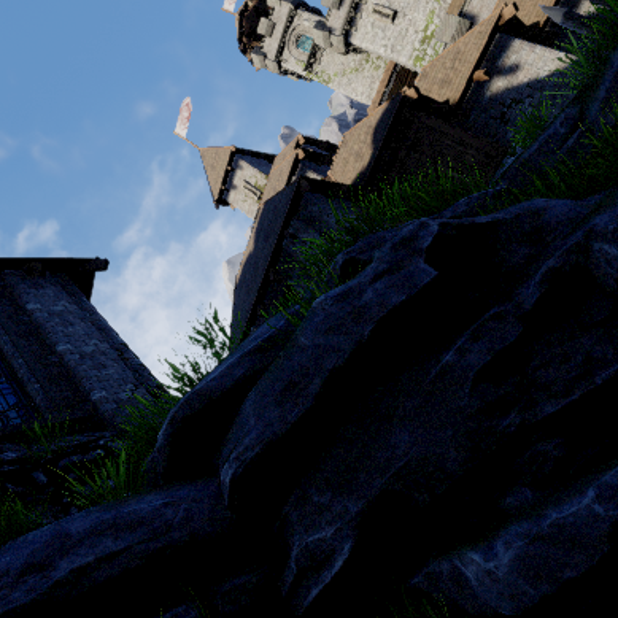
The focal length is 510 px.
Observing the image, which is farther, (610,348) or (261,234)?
(261,234)

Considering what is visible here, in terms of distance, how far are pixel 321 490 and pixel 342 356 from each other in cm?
110

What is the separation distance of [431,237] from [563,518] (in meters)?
2.39

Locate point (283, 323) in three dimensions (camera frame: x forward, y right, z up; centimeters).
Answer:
(549, -29, -18)

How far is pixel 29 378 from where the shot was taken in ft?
28.7

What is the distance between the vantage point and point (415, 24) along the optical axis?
41.2m

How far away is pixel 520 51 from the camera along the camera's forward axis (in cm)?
1701

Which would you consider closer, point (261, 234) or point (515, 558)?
point (515, 558)

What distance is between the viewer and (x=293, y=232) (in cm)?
1528

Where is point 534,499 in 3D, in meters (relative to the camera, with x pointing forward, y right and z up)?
(3.68, 1.65, -1.42)

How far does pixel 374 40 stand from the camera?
4362cm

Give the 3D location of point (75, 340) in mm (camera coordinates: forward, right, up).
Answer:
(9862, -4652, -670)

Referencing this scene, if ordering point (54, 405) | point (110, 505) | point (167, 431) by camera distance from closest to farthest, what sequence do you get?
point (110, 505) → point (167, 431) → point (54, 405)

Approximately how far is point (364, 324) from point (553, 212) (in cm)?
241

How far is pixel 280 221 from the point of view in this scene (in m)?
15.5

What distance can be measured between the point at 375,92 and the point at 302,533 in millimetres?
47655

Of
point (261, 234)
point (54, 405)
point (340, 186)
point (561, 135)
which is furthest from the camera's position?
point (261, 234)

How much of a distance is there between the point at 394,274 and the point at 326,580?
8.40ft

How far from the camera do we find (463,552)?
3.57 metres

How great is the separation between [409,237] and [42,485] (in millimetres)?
5653

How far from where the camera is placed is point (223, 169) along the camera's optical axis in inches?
1383

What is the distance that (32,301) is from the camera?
10491 millimetres

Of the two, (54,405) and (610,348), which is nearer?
(610,348)
